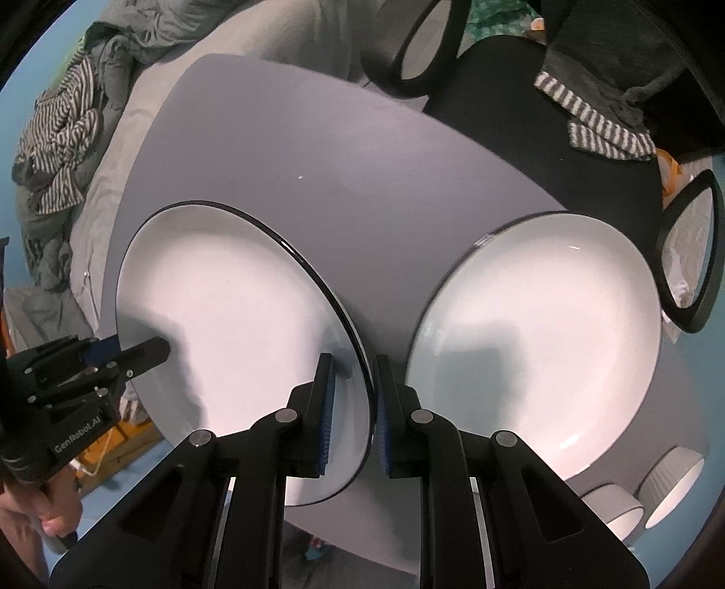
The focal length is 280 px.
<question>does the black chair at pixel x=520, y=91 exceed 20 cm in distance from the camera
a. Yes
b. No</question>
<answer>a.</answer>
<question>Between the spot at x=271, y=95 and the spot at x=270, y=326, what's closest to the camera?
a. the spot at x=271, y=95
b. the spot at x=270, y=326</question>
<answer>b.</answer>
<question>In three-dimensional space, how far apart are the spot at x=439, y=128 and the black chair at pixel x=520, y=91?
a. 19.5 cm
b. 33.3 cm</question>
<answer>b.</answer>
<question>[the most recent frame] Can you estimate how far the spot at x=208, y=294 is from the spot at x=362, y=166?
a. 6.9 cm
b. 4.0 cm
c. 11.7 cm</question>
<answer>c.</answer>
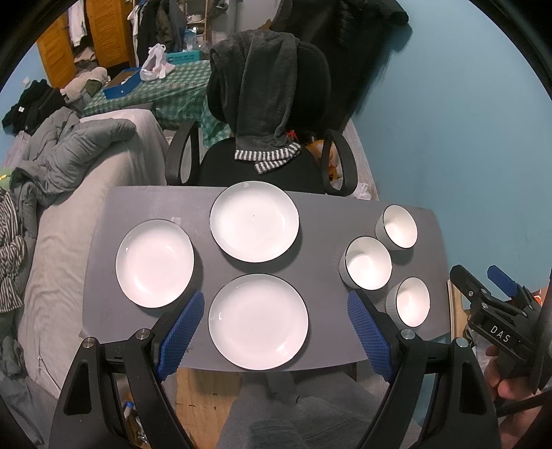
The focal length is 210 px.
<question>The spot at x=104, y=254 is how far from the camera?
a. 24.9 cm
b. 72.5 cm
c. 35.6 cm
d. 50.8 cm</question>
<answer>c.</answer>
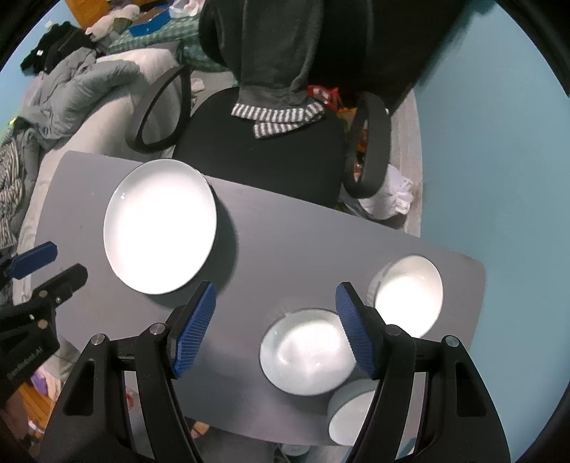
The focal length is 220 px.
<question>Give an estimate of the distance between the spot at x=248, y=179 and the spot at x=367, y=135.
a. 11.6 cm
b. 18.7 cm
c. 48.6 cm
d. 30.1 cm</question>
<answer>d.</answer>
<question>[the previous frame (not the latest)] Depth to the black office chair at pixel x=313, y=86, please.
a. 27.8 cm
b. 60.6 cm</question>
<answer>b.</answer>
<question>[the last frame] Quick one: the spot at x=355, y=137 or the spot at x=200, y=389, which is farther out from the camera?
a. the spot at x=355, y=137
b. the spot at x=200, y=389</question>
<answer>a.</answer>
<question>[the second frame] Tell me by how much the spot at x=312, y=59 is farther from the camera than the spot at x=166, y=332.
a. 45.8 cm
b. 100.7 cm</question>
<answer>a.</answer>
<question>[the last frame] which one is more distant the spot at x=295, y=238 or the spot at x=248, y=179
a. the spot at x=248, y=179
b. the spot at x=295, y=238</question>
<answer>a.</answer>
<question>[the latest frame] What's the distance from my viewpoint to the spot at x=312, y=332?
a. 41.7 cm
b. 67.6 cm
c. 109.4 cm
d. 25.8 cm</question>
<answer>d.</answer>
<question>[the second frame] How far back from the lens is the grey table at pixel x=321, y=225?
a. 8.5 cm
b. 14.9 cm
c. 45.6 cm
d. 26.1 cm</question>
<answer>c.</answer>
